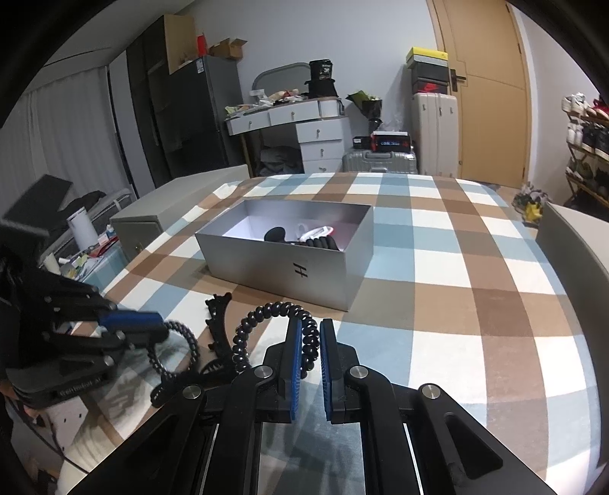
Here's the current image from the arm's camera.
- Would you say point (406, 158) is behind the box near (282, 263), depth-wise, from the camera's view? True or false?
- true
- Tell me how much more distant point (310, 83) is than point (392, 393).
- 1271mm
- How far off is point (332, 352) from whoever took this picture?
- 90mm
- Please tell me the depth of point (133, 266) as seen from the camera.
- 345mm
- Which is nearer to the camera, would you say: point (416, 401) or point (266, 337)?
- point (416, 401)
- Point (266, 337) and the box near (282, 263): distance?
- 67mm
- how far between point (416, 401) and point (332, 352)
- 39mm
